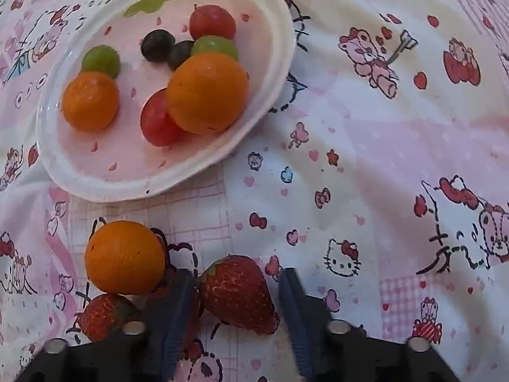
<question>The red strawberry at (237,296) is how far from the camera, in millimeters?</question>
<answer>Approx. 110 millimeters</answer>
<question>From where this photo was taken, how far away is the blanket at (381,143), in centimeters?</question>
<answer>Approx. 11.7 centimeters</answer>
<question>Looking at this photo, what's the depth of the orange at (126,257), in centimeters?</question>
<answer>Approx. 12.0 centimeters</answer>
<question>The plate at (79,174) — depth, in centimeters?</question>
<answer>Approx. 15.4 centimeters</answer>
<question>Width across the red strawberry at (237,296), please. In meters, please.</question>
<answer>Approx. 0.029 meters</answer>
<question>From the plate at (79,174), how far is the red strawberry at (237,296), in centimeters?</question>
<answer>Approx. 12.4 centimeters</answer>
